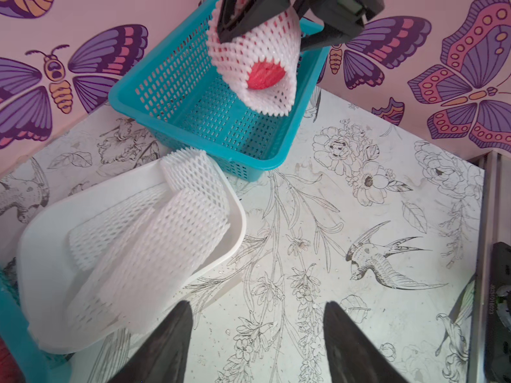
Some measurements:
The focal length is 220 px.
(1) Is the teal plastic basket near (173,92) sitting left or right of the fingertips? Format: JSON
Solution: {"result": "left"}
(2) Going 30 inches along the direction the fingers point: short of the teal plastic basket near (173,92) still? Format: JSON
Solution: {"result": false}
